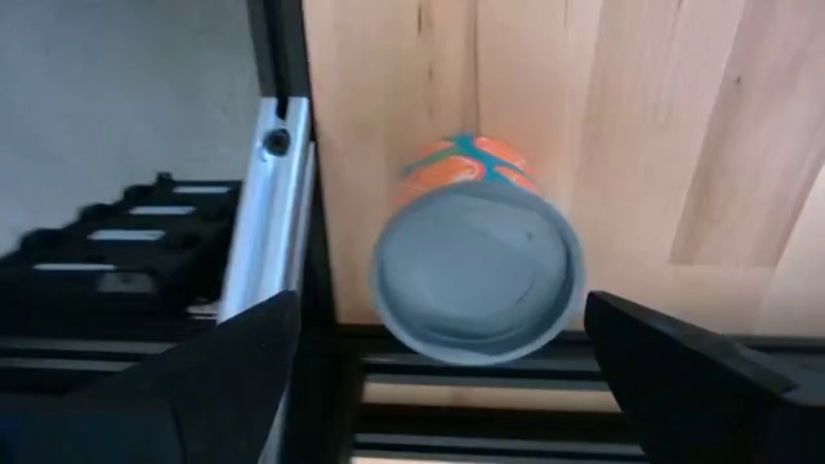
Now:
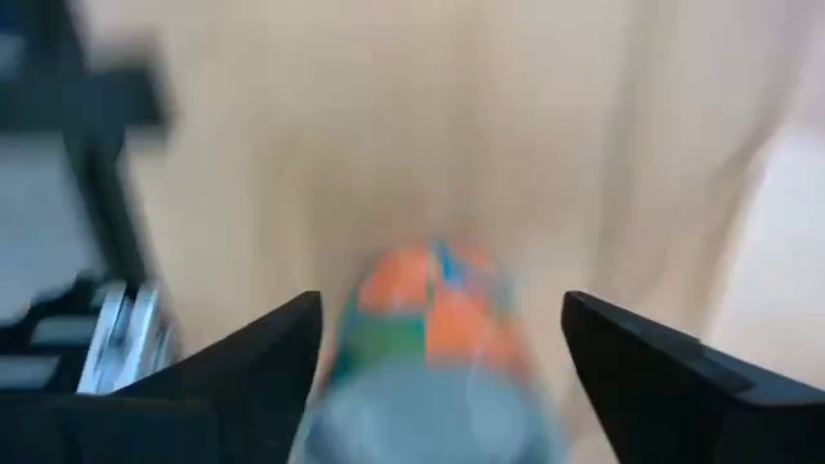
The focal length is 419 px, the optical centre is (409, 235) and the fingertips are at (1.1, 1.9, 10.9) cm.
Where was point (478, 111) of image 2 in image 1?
out of view
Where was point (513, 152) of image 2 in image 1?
out of view
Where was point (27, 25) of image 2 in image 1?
out of view
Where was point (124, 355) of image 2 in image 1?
[283, 154]
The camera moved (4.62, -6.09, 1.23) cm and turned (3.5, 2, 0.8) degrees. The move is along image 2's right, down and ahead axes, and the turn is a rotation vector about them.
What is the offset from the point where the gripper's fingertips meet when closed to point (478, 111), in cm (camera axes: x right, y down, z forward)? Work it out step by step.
Same point in image 1: out of view, so can't triangulate
Estimated depth ≈ 11.9 cm
Right of the camera = (x - centre x) · depth / focal length = (478 - 409) · 11.9 / 419 = 2.0 cm
Down from the camera = (y - centre y) · depth / focal length = (111 - 235) · 11.9 / 419 = -3.5 cm
From the fingertips = (right, down, depth) - fingertips = (2.0, -3.5, 11.9) - (1.1, 1.9, 10.9) = (0.9, -5.4, 1.0) cm
Would the fingertips close on that exact spot? no
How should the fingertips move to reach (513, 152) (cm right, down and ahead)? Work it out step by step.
Same point in image 1: out of view, so can't triangulate
Estimated depth ≈ 12.4 cm
Right of the camera = (x - centre x) · depth / focal length = (513 - 409) · 12.4 / 419 = 3.1 cm
Down from the camera = (y - centre y) · depth / focal length = (152 - 235) · 12.4 / 419 = -2.5 cm
From the fingertips = (right, down, depth) - fingertips = (3.1, -2.5, 12.4) - (1.1, 1.9, 10.9) = (2.0, -4.4, 1.5) cm
Would the fingertips close on that exact spot? no
